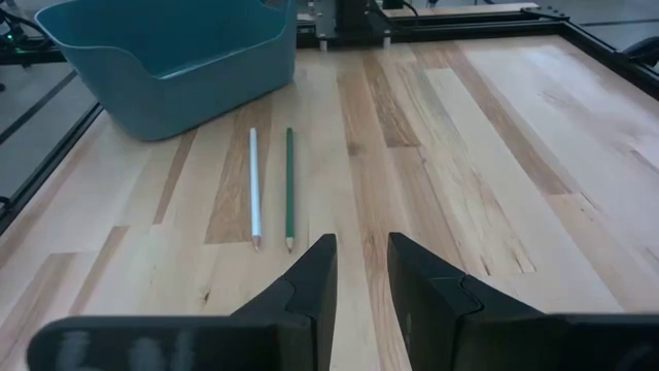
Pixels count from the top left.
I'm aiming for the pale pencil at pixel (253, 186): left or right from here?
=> Left!
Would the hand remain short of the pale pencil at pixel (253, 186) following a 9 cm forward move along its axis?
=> Yes.
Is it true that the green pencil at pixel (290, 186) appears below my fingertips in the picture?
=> No.
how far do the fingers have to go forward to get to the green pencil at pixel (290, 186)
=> 21.3 cm along the approach axis.
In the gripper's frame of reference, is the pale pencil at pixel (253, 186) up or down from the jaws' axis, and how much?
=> In gripper coordinates, the vertical correction needed to align with the pale pencil at pixel (253, 186) is 5.9 cm down.
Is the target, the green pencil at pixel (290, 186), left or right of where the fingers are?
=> Pretty sure it's left.
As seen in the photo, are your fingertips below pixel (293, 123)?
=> Yes.
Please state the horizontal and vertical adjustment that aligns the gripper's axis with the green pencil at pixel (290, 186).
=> It's 5.0 cm to the left and 5.9 cm down in the gripper's frame.
